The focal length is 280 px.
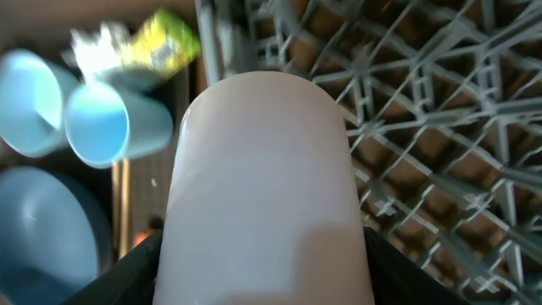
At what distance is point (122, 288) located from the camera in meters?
0.069

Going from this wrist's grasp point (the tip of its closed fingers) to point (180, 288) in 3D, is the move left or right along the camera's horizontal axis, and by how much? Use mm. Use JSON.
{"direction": "left", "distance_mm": 21}

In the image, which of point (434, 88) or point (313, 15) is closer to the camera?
point (434, 88)

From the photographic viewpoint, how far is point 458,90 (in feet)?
0.749

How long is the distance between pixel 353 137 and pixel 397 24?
0.107 metres

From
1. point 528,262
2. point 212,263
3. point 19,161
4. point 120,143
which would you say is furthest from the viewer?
point 19,161

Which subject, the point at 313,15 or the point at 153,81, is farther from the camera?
the point at 153,81

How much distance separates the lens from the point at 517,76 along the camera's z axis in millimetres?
221

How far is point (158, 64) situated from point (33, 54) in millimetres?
252

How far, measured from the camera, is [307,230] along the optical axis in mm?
69

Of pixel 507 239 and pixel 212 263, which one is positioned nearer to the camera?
pixel 212 263

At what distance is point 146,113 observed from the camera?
27.7cm

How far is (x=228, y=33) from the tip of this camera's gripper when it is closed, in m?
0.187

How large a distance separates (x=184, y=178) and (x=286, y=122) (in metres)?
0.035

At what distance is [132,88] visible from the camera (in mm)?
302

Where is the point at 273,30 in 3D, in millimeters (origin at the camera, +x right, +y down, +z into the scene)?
(6, -122, 277)

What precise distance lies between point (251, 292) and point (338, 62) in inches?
9.49

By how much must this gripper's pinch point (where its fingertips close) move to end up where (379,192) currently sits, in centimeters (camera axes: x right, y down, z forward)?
(10.3, 0.4, 15.9)

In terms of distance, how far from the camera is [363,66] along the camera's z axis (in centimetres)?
25.3

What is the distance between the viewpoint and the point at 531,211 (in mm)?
226

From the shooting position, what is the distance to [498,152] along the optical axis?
225 mm

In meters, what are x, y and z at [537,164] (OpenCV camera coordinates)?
(0.215, 0.011, 0.218)

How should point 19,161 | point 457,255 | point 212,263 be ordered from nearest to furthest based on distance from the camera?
1. point 212,263
2. point 457,255
3. point 19,161

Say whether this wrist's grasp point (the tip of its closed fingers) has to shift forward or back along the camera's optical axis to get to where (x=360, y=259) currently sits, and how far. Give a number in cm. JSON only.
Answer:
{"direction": "back", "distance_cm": 1.8}

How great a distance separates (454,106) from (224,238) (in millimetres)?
247

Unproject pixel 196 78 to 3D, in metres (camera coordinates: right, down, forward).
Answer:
(-0.082, -0.084, 0.316)

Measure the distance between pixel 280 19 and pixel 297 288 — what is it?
10.41 inches
